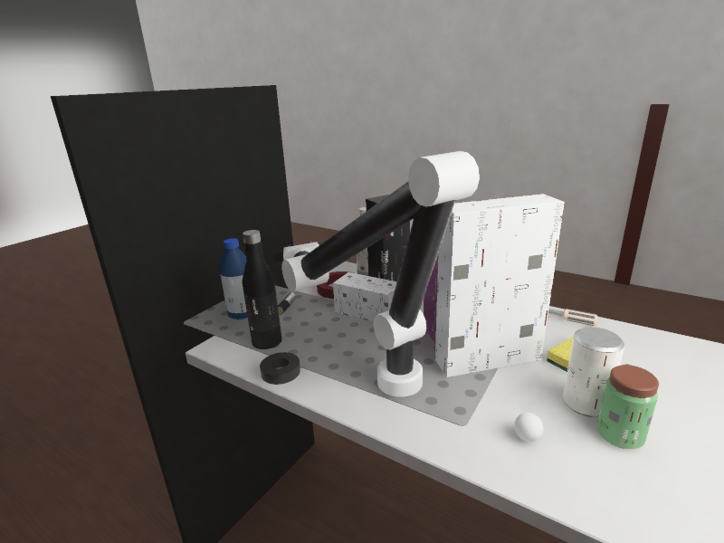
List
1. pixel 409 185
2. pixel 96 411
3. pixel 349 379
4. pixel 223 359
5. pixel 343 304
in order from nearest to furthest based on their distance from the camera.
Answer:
pixel 409 185 → pixel 349 379 → pixel 223 359 → pixel 343 304 → pixel 96 411

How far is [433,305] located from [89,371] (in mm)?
2077

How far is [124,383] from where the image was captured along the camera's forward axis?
6.935 ft

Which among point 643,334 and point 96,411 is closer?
point 643,334

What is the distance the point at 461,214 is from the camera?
2.140ft

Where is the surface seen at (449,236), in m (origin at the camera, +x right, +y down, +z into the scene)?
(0.133, -0.053, 0.678)

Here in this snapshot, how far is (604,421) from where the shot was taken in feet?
2.01

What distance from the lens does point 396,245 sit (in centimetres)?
99.7

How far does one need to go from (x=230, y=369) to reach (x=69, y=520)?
114.5 centimetres

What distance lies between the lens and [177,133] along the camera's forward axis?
99.3cm

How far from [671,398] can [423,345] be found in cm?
40.6

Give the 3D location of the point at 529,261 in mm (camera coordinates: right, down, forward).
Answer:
(270, -15, 714)

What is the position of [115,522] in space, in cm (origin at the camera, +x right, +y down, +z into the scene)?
(-79.8, 81.3, 143.6)

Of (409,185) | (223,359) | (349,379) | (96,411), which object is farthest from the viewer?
(96,411)

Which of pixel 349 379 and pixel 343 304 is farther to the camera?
pixel 343 304

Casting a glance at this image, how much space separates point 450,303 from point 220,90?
0.77 m

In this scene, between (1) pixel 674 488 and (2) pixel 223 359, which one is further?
(2) pixel 223 359

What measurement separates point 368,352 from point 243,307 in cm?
31.2

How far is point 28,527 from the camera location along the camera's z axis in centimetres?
143.3

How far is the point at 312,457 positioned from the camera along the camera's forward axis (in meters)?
1.65

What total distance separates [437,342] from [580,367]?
0.23 m

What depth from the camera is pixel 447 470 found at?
1.933ft

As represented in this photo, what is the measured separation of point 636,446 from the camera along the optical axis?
600mm
